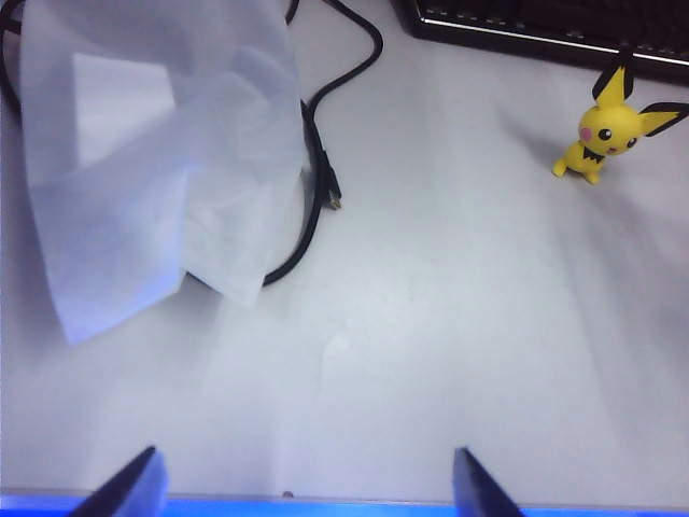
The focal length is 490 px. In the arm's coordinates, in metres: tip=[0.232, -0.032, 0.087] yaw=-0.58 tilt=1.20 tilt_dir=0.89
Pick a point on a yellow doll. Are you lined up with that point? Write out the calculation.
Yellow doll: pixel (610, 126)
Where the gripper would land if lowered straight down: below the picture
Offset right in the picture ≈ 0.162 m
Offset up in the picture ≈ 0.202 m
Picture right, in the arm's axes = (cos(yaw), sin(yaw)) = (cos(-0.58), sin(-0.58)) = (0.836, -0.548)
Picture up, in the arm's axes = (-sin(yaw), cos(yaw)) = (0.548, 0.836)
Move = offset right × picture right + offset up × picture up = 0.162 × (0.836, -0.548) + 0.202 × (0.548, 0.836) = (0.246, 0.080) m
Target = tip + move = (0.232, -0.032) + (0.246, 0.080) = (0.478, 0.048) m
Distance to move = √(0.246² + 0.080²) = 0.259 m
Lined up (within 0.02 m)? 0.259 ≥ 0.02, so no
